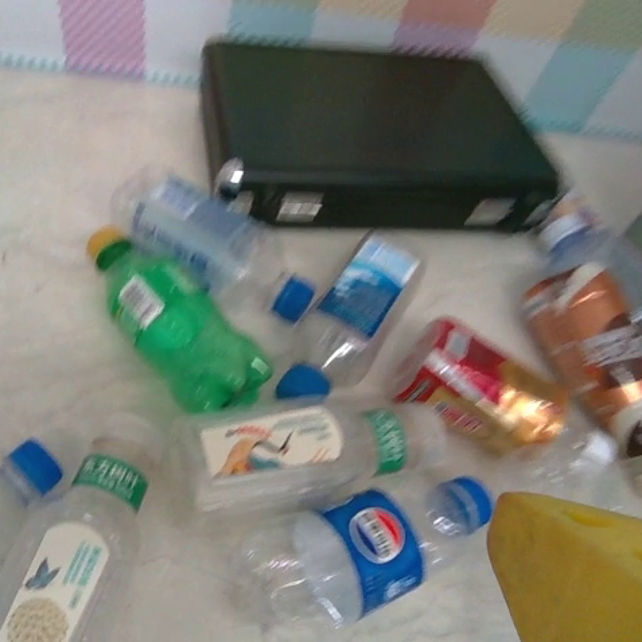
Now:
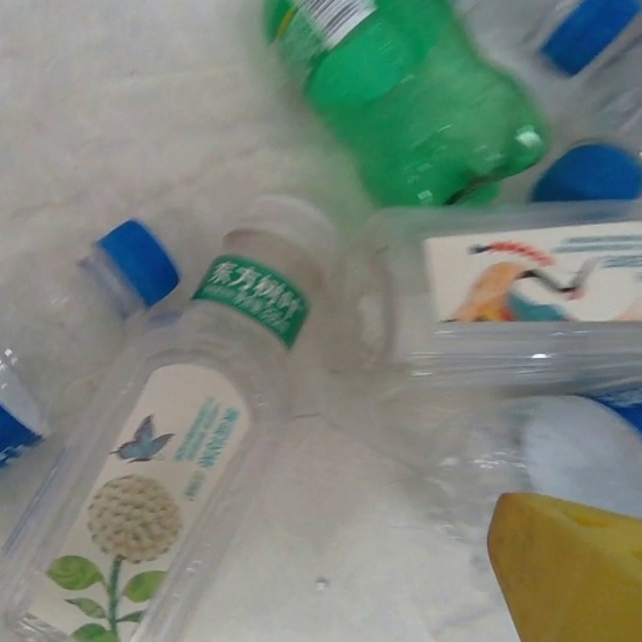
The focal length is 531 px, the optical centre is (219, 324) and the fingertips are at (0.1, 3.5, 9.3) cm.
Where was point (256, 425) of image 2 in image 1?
[113, 555]
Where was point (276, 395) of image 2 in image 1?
[125, 536]
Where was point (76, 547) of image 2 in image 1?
out of view
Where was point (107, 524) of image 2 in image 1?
[19, 633]
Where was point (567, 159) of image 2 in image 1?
[287, 373]
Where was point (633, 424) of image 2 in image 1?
[332, 524]
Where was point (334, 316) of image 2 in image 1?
[167, 487]
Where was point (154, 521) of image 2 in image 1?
[50, 626]
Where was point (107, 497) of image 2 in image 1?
[19, 615]
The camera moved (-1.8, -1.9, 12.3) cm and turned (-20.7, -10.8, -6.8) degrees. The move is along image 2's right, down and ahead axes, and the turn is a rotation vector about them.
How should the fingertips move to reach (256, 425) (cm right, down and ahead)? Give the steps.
In image 1: (113, 555)
Lens distortion: small
Without the rotation = (113, 555) rotated by (20.7, 10.8, 6.8) degrees = (206, 341)
Disparity in y = 341 − 425 = -84 px
Pixels from centre = 341 − 324 = 17 px
Depth = (focal length × move down − pixels from centre × move ahead) / disparity = (531 × (-1.9) − 17 × 12.3) / (-84) = (-1008.9 − 209.1) / (-84) = -1218 / (-84) = 14.5 cm
Right of the camera = (x − centre x) × depth / focal length = (256 − 219) × 14.5 / 531 = 1.0 cm
Down from the camera = (y − centre y) × depth / focal length = (425 − 324) × 14.5 / 531 = 2.8 cm
Offset = (right, down, depth) − fingertips = (1.0, 2.8, 14.5) − (0.1, 3.5, 9.3) = (0.9, -0.7, 5.2) cm
Would closing now pinch that exact spot? no
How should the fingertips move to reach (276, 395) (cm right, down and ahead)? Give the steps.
In image 1: (125, 536)
Lens distortion: small
Without the rotation = (125, 536) rotated by (20.7, 10.8, 6.8) degrees = (218, 326)
Disparity in y = 326 − 395 = -69 px
Pixels from centre = 326 − 324 = 2 px
Depth = (focal length × move down − pixels from centre × move ahead) / disparity = (531 × (-1.9) − 2 × 12.3) / (-69) = (-1008.9 − 24.6) / (-69) = -1033.5 / (-69) = 15.0 cm
Right of the camera = (x − centre x) × depth / focal length = (276 − 219) × 15.0 / 531 = 1.6 cm
Down from the camera = (y − centre y) × depth / focal length = (395 − 324) × 15.0 / 531 = 2.0 cm
Offset = (right, down, depth) − fingertips = (1.6, 2.0, 15.0) − (0.1, 3.5, 9.3) = (1.5, -1.5, 5.7) cm
Would closing now pinch that exact spot? no
